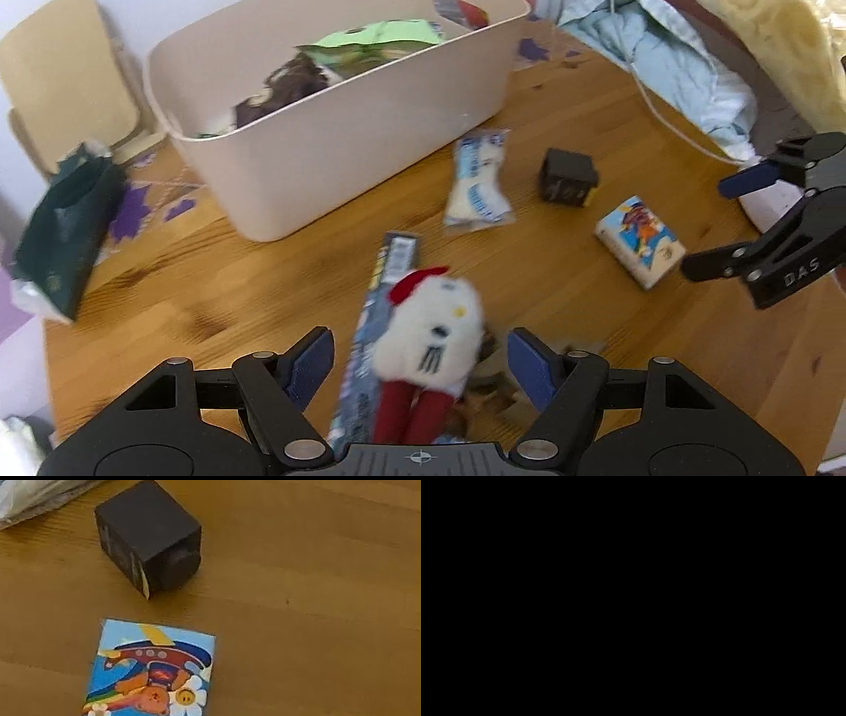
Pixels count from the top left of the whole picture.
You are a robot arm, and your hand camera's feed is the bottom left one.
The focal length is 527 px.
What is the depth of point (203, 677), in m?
0.20
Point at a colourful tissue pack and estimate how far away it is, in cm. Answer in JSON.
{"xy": [150, 706], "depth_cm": 19.4}
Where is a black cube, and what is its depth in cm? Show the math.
Position in the image: (148, 541)
Edge pixels: (114, 496), (189, 580)
Apparent span = √((189 - 114)² + (580 - 496)²) = 113 px
Real span ≈ 5.0 cm
Depth = focal length · real span / apparent span = 527 · 5.0 / 113 = 23.3 cm
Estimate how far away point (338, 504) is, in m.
0.27
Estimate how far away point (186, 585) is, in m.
0.24
